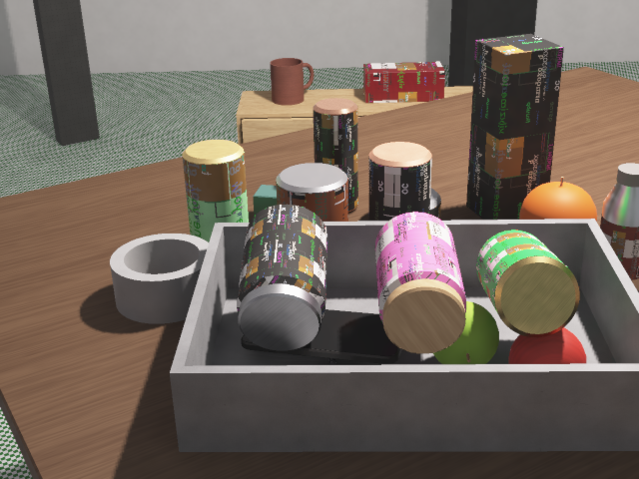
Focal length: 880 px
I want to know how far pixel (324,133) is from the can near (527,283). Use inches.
About 16.1 inches, straight-line.
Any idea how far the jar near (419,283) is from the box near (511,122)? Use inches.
About 14.2 inches.
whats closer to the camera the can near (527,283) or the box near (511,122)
I'd say the can.
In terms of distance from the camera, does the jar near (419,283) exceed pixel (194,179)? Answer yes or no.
no
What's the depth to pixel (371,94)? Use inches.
Somewhere near 79.6 inches.
